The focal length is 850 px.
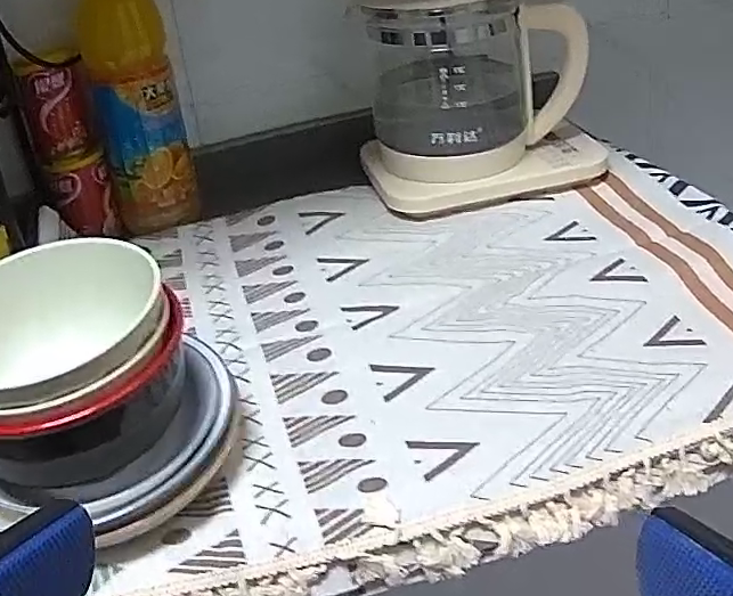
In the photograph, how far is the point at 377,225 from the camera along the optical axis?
30.78 inches

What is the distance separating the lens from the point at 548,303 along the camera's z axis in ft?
2.124

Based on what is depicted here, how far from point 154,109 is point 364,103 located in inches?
10.16

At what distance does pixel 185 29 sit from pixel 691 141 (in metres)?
0.687

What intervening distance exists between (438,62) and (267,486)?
16.06 inches

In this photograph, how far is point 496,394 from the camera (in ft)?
1.860

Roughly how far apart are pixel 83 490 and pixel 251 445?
0.125 metres

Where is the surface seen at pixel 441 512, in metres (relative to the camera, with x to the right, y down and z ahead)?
(0.045, 0.127, 0.490)

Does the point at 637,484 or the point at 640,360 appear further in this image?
the point at 640,360

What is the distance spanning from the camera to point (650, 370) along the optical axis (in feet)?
1.854

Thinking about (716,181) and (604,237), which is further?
(716,181)

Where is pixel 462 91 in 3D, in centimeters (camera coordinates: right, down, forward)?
(8.5, -18.4, 73.8)

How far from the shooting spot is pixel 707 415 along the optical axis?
0.527 m

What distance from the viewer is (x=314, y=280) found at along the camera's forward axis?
717 millimetres

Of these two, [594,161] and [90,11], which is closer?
[90,11]

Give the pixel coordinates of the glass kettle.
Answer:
(453, 90)

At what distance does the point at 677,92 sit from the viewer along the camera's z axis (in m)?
1.047

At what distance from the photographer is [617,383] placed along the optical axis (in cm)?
56.1
